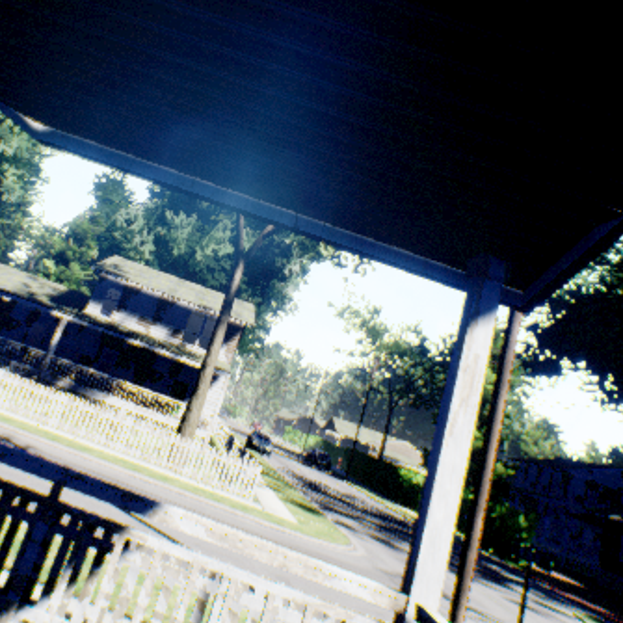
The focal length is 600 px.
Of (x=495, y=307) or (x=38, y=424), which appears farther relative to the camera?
(x=38, y=424)

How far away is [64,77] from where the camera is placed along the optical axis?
3.74m

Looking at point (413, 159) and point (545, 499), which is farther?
point (545, 499)

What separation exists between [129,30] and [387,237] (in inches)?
109

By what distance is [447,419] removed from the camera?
15.0 ft

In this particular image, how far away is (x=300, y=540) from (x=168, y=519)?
15.3 metres

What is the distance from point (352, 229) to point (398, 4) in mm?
2867

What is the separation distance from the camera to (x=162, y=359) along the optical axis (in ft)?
129

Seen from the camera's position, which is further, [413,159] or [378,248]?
[378,248]

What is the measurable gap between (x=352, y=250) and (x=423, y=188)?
137 cm

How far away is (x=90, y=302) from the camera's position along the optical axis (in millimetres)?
38714

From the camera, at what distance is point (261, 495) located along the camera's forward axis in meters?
24.5

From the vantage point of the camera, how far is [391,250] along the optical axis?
17.2 feet

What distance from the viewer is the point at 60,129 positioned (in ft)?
15.6

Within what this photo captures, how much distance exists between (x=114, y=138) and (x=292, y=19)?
2.59 meters

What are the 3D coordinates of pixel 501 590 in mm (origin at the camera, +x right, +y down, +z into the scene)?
(6633, 9677, 24911)

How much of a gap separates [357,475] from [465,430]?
215 feet

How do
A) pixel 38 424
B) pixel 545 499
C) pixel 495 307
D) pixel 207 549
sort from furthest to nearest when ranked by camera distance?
pixel 545 499, pixel 38 424, pixel 207 549, pixel 495 307

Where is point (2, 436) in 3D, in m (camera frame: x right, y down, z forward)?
(-8.57, 3.37, 16.43)

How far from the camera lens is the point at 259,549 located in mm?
4276

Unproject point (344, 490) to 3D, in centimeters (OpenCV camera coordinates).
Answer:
(215, 1246, 4741)

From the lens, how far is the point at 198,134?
13.4 ft

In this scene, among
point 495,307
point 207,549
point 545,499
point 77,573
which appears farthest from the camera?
point 545,499
